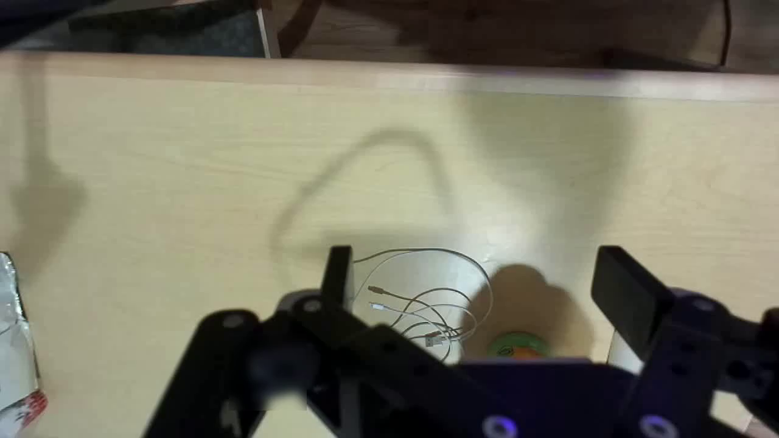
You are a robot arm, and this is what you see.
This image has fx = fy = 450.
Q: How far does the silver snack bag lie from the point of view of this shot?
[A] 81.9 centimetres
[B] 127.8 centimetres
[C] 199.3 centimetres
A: A
